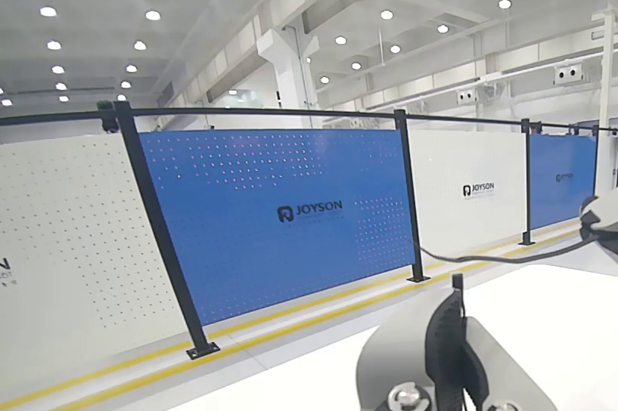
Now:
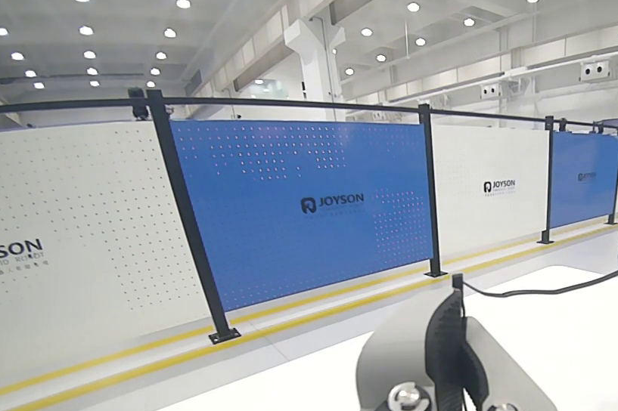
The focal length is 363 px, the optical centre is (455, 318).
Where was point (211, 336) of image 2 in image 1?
[189, 351]
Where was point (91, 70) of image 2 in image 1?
[60, 85]
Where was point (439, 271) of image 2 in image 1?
[422, 276]
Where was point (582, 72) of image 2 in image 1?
[556, 76]
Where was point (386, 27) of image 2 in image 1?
[360, 35]
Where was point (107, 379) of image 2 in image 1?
[82, 400]
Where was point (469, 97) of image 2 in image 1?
[446, 102]
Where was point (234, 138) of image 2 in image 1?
[207, 148]
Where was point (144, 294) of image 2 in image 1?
[118, 310]
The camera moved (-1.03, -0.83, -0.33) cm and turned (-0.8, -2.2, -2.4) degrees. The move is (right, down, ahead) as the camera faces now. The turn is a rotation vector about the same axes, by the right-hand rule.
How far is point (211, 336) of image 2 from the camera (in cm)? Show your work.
Match in image 1: (189, 351)
Lens distortion: too large to triangulate
Depth ≈ 186.0 cm
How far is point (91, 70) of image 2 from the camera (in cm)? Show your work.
Match in image 1: (60, 85)
Lens distortion: too large to triangulate
Depth ≈ 449.2 cm
